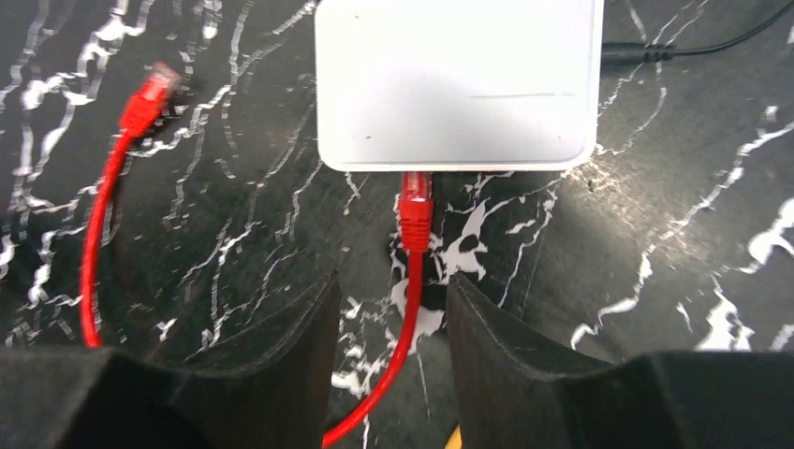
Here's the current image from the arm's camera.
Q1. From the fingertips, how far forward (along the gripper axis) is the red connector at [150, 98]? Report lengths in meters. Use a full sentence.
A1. Along where the gripper points, the separation between its tips and the red connector at [150, 98] is 0.098 m.

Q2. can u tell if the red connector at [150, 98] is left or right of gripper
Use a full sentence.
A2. In the photo, the red connector at [150, 98] is found to the left of the gripper.

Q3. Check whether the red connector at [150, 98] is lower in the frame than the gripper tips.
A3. No.

